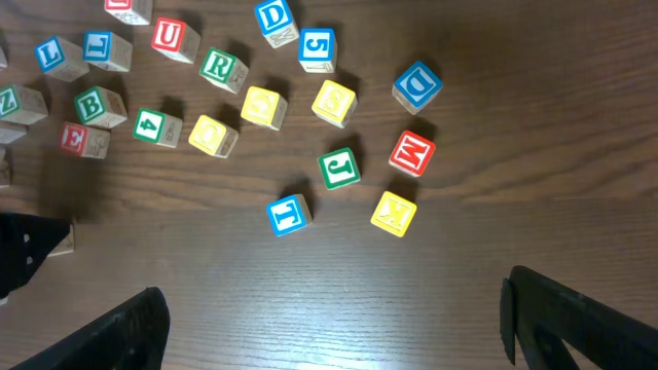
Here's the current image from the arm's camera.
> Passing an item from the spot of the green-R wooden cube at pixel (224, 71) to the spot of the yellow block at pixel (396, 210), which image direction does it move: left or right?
right
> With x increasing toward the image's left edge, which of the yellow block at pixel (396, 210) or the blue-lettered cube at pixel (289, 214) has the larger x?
the blue-lettered cube
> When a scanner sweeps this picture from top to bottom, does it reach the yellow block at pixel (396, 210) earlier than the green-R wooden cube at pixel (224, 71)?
no
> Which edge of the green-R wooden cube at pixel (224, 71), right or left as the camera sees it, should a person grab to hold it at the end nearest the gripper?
right
